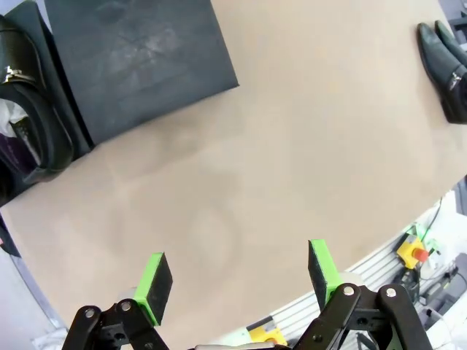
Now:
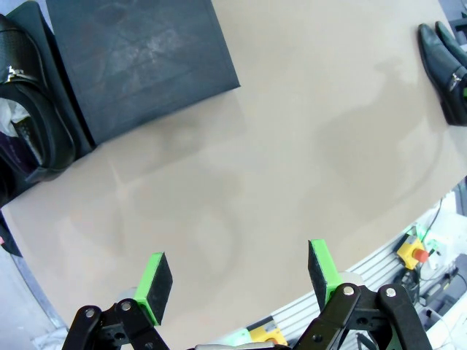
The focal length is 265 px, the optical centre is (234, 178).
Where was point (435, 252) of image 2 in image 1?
[435, 251]
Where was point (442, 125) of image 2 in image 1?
[442, 123]
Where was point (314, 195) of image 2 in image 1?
[313, 195]
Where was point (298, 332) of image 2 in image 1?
[298, 332]
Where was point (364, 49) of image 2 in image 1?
[363, 49]
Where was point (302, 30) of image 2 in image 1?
[301, 30]
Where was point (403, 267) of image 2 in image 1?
[403, 266]
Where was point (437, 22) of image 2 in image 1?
[436, 22]
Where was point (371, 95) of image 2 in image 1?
[370, 95]
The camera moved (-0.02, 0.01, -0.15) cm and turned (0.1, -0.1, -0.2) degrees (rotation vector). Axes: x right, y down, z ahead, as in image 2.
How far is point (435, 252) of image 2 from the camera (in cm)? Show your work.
In image 1: (435, 251)
Lens distortion: too large to triangulate
Estimated depth: about 67.8 cm
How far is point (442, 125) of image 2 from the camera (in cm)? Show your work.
In image 1: (442, 123)
Lens distortion: too large to triangulate
Estimated depth: about 51.6 cm
